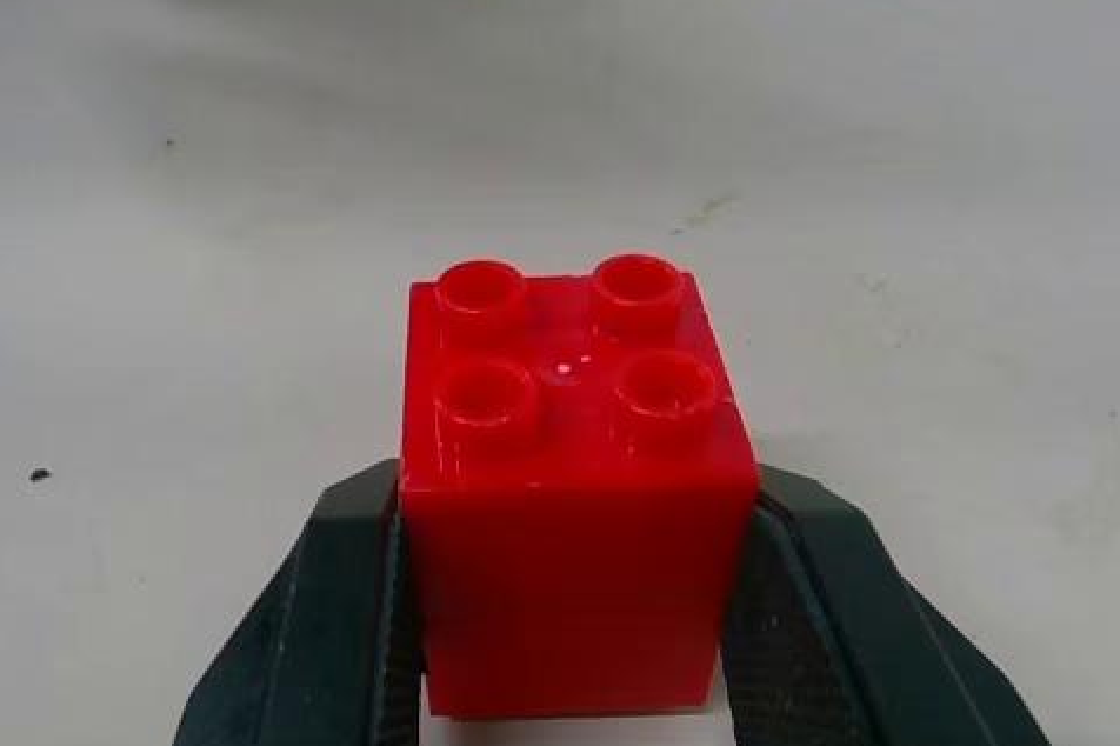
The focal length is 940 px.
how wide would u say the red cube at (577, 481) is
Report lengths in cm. 2.9 centimetres
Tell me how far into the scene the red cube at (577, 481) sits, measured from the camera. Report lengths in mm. 76 millimetres
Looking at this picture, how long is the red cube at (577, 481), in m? 0.045 metres
